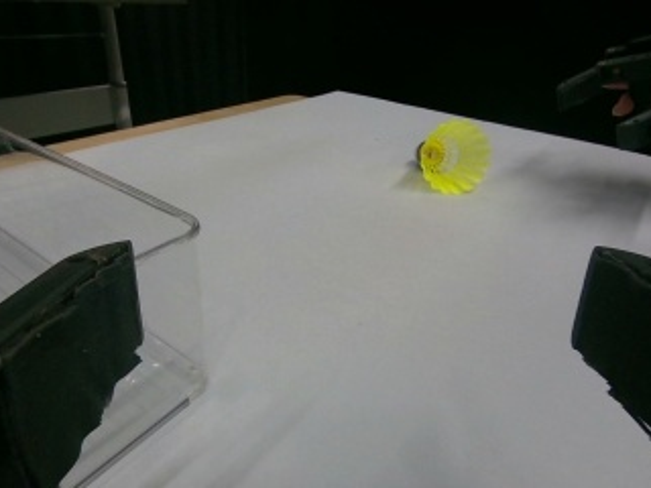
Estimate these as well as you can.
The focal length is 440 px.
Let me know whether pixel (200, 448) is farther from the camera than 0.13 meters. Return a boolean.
true
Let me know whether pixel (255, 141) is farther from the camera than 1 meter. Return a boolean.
false
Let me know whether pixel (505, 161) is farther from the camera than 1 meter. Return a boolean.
false
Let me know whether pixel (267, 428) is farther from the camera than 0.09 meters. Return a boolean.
true
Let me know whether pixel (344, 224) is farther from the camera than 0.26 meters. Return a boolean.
true
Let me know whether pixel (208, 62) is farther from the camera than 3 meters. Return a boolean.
false
